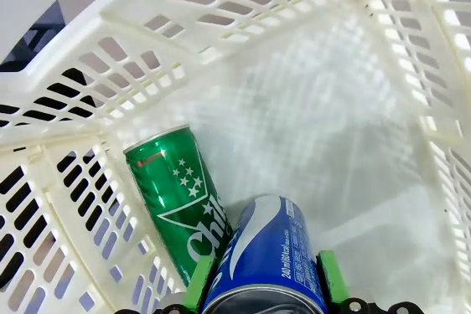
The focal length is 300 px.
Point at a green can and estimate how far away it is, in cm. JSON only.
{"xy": [172, 177], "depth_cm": 18.6}
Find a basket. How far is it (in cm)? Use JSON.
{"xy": [373, 102], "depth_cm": 20.7}
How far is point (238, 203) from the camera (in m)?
0.239
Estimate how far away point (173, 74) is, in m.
0.190
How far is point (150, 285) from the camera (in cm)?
21.8
